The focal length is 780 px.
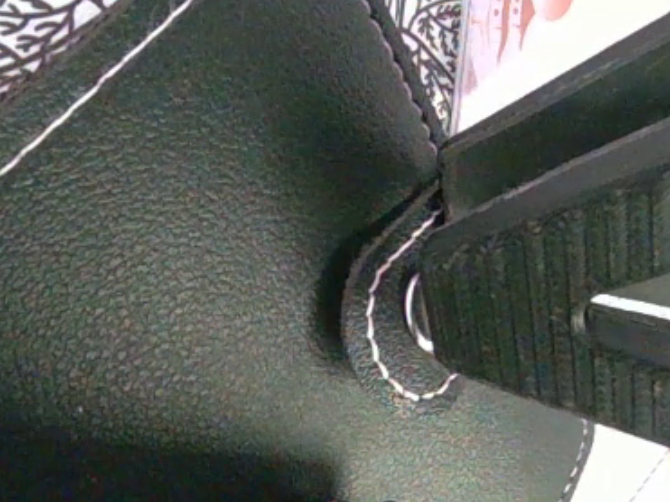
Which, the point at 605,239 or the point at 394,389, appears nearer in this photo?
the point at 605,239

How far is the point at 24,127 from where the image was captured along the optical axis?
0.068 m

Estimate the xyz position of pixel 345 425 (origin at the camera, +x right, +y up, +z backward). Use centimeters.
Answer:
(0.1, -2.1, -9.2)

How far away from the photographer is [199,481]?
3.20 inches

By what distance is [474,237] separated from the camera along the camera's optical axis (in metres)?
0.074

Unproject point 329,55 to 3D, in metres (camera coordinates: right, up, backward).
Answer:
(-0.001, 0.021, -0.083)

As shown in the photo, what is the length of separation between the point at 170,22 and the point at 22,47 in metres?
0.016

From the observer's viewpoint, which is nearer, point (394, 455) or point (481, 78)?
point (394, 455)

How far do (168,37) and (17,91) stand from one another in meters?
0.015

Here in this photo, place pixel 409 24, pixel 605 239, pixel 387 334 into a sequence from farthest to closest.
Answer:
pixel 409 24 > pixel 387 334 > pixel 605 239

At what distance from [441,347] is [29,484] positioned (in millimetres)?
41

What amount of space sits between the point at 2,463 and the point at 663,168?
6.2 centimetres

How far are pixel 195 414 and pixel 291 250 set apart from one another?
0.020m

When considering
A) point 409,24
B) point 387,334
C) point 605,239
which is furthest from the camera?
point 409,24

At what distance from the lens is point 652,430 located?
0.247 feet

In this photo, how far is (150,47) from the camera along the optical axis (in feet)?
0.236

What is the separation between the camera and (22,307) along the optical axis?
0.222ft

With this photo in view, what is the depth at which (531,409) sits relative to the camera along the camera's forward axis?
0.116 meters

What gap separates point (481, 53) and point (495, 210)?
5.0 centimetres

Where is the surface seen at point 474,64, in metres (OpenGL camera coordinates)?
(0.021, 0.028, -0.117)

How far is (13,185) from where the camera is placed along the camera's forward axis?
0.219 feet

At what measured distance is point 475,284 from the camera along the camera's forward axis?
7.5cm

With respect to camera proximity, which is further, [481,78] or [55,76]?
[481,78]
